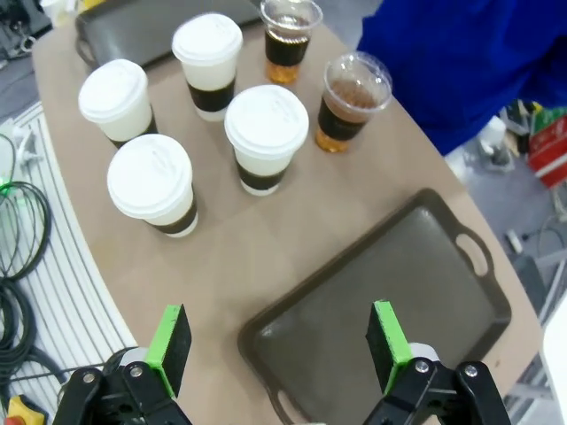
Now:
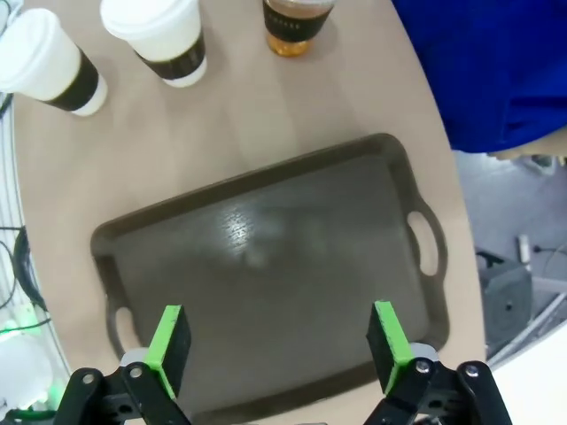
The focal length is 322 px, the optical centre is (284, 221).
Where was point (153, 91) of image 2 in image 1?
[242, 202]
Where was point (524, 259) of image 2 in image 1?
[518, 251]
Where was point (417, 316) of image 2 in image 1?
[486, 307]
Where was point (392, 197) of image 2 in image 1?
[441, 231]
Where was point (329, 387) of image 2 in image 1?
hidden
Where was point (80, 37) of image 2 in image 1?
hidden
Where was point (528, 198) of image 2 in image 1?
[501, 198]
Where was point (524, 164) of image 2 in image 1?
[487, 171]
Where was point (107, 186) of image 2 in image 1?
[228, 292]
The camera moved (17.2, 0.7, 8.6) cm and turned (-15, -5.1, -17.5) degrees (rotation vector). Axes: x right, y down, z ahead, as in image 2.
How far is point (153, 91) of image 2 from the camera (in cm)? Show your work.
In image 1: (242, 202)
Lens distortion: too large to triangulate
Estimated depth ≈ 35.9 cm
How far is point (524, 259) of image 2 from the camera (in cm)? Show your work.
In image 1: (518, 251)
Lens distortion: too large to triangulate
Estimated depth ≈ 136.3 cm
